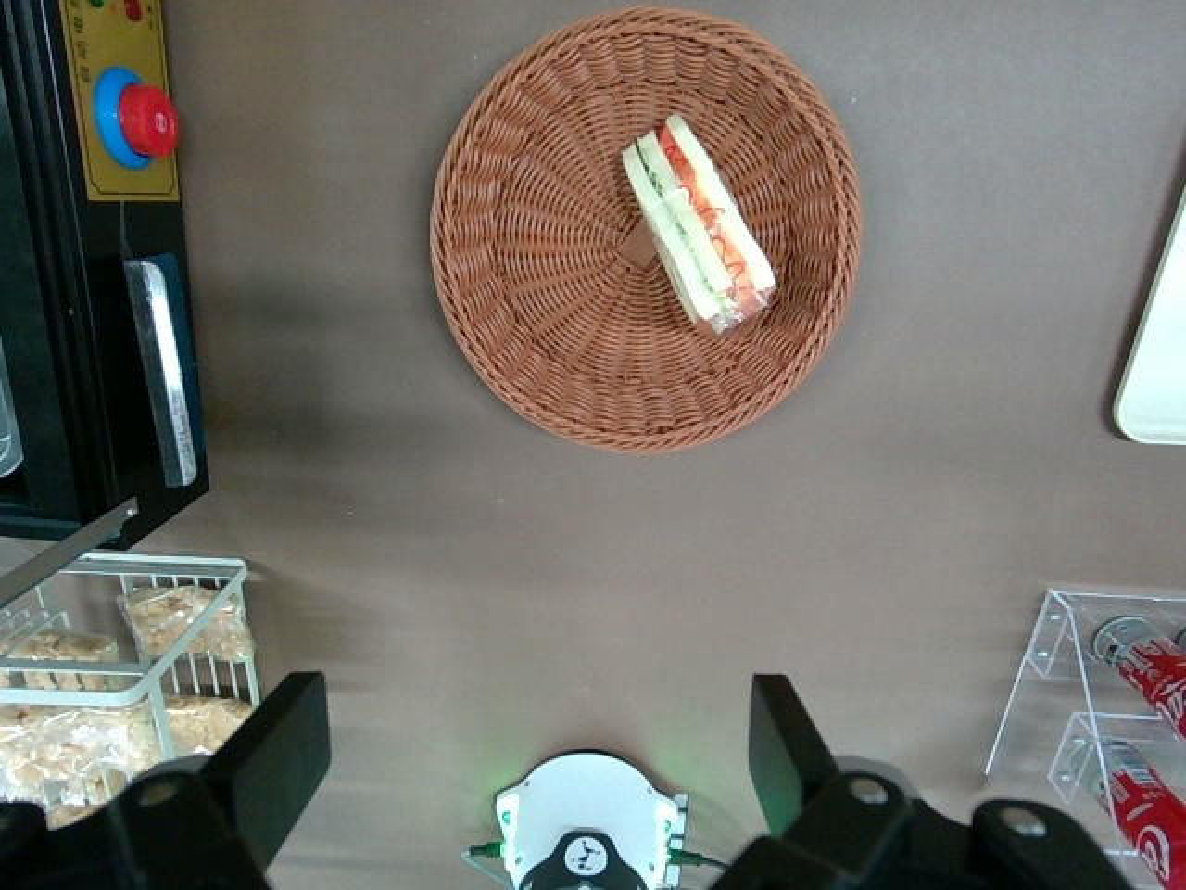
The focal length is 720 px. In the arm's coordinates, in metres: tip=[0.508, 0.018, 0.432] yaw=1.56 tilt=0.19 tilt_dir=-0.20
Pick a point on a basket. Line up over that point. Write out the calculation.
Basket: at (566, 316)
Going straight down, the gripper lands at: (597, 336)
Error right in the image ≈ -0.024 m
Error up in the image ≈ 0.017 m
Image right, in the arm's axes = (cos(yaw), sin(yaw)) = (cos(1.56), sin(1.56)) = (0.011, 1.000)
Image up, in the arm's axes = (-sin(yaw), cos(yaw)) = (-1.000, 0.011)
Move = error right × image right + error up × image up = -0.024 × (0.011, 1.000) + 0.017 × (-1.000, 0.011) = (-0.017, -0.024) m
Goal = tip + move = (0.508, 0.018) + (-0.017, -0.024) = (0.491, -0.006) m
Length of the move = √((-0.017)² + (-0.024)²) = 0.029 m
Lined up before the move (within 0.02 m)? 0.029 ≥ 0.02, so no
